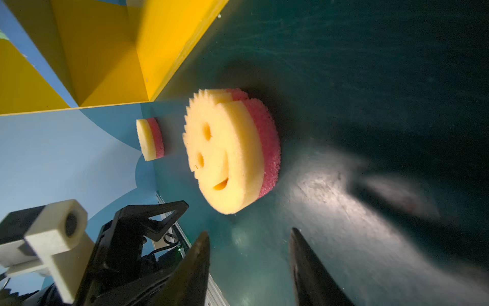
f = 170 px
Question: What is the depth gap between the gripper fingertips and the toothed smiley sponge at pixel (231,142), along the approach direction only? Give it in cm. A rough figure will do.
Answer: approximately 4 cm

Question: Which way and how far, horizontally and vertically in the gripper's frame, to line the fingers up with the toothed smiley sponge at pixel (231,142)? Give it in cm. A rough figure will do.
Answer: left 1 cm and up 4 cm

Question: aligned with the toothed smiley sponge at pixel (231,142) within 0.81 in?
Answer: no

